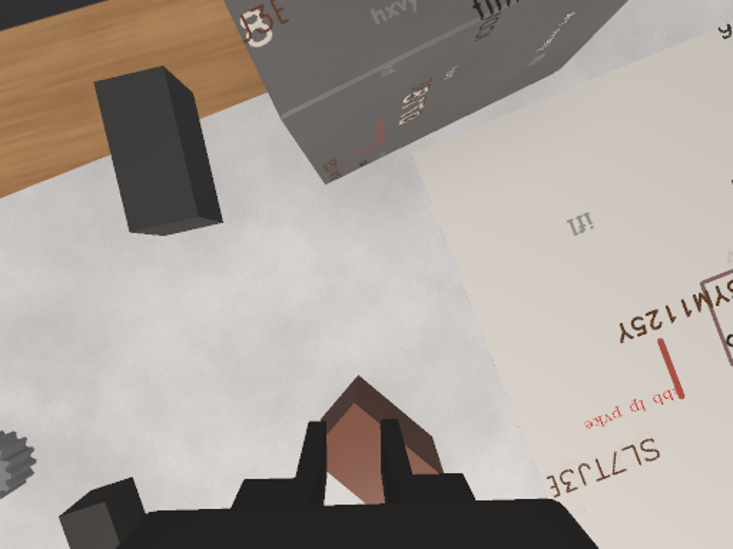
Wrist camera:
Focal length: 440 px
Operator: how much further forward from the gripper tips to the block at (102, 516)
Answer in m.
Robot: Projected onto the approach axis, the distance from the fingertips to the block at (102, 516) comes to 0.040 m.
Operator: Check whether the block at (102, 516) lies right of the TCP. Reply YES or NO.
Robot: NO
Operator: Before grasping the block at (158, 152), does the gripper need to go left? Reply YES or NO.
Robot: YES
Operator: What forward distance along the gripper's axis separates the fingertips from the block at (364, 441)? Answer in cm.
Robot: Ignoring sideways offset, the block at (364, 441) is ahead of the fingertips along the gripper's pointing direction by 1.6 cm.
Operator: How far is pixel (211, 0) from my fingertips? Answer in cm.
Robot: The distance from the fingertips to pixel (211, 0) is 20.8 cm.
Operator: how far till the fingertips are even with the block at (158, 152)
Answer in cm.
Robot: The along-axis distance from the fingertips to the block at (158, 152) works out to 3.5 cm.
